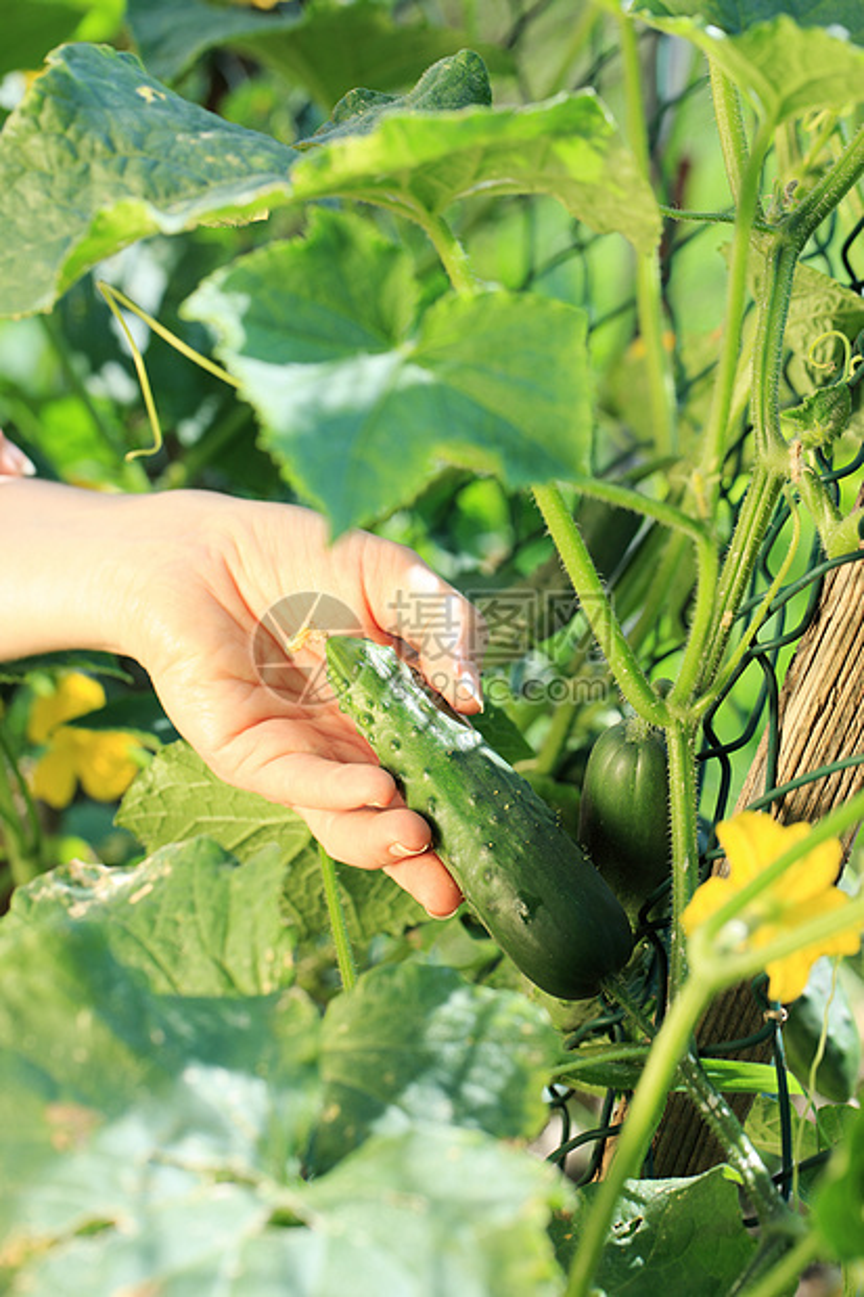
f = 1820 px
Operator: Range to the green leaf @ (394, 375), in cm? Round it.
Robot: about 43 cm
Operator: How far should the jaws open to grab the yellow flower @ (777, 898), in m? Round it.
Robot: about 0.05 m
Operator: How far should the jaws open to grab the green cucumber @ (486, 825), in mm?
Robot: about 36 mm
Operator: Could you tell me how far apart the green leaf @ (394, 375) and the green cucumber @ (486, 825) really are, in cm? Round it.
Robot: about 19 cm
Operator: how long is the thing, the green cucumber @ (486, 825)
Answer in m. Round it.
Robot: about 0.14 m
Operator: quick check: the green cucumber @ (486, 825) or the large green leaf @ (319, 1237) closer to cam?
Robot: the large green leaf
